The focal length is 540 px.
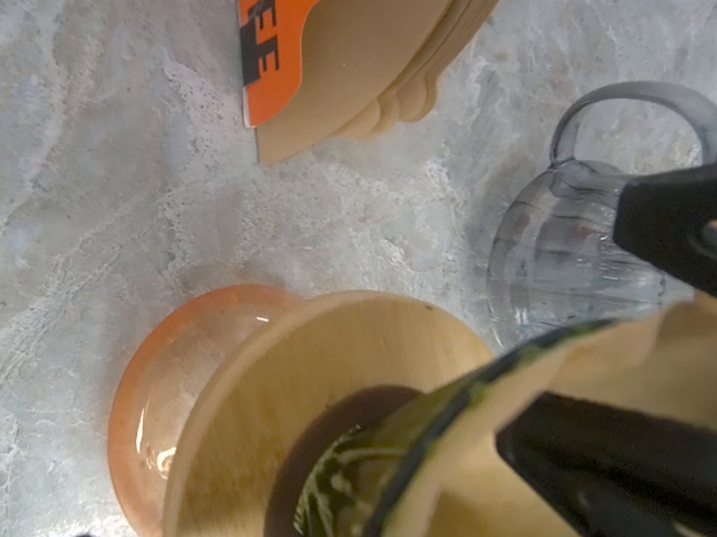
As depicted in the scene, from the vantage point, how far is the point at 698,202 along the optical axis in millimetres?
121

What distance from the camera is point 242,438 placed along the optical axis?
11.5 centimetres

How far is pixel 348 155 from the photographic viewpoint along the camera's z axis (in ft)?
0.791

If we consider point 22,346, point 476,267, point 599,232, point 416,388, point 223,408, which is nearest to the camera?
point 223,408

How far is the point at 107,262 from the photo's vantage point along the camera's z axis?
0.188m

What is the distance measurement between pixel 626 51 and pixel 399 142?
0.525ft

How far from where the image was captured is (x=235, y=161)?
21.2 centimetres

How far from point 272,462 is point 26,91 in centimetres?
14.7

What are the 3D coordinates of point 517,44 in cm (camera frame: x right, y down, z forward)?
(7.6, -10.5, 29.0)

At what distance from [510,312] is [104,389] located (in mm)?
181

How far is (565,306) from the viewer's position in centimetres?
25.2

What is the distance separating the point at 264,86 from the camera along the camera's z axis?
198 mm

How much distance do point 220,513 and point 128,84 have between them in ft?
0.483

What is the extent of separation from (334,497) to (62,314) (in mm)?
124

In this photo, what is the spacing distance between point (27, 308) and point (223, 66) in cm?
11.5

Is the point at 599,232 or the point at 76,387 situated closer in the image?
the point at 76,387

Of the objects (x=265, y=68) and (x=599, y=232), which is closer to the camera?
(x=265, y=68)

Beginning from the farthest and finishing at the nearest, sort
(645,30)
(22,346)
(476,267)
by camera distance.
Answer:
(645,30), (476,267), (22,346)

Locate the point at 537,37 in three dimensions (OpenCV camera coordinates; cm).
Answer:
(8.7, -11.1, 29.8)

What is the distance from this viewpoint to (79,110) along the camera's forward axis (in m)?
0.178

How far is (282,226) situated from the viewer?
8.91 inches

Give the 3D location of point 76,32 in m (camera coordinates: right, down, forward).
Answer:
(-0.102, -0.080, 0.176)
